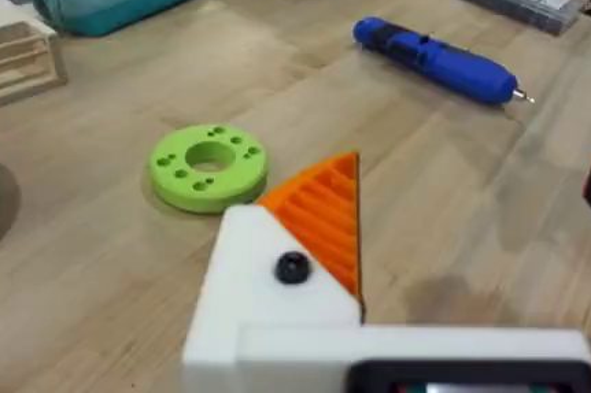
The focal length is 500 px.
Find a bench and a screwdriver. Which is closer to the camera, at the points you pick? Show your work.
Bench: pixel (472, 201), depth: about 43.4 cm
Screwdriver: pixel (439, 59), depth: about 56.0 cm
Comparison: 43.4 < 56.0
Closer: bench
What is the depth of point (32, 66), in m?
0.45
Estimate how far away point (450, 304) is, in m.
0.34
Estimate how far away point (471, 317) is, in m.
0.34
